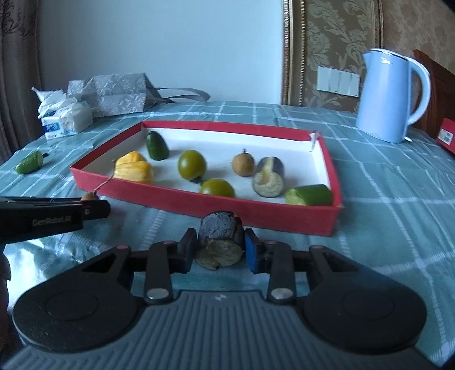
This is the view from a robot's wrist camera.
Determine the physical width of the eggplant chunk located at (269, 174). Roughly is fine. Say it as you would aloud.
thirty-three millimetres

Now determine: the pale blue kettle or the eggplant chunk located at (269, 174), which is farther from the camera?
the pale blue kettle

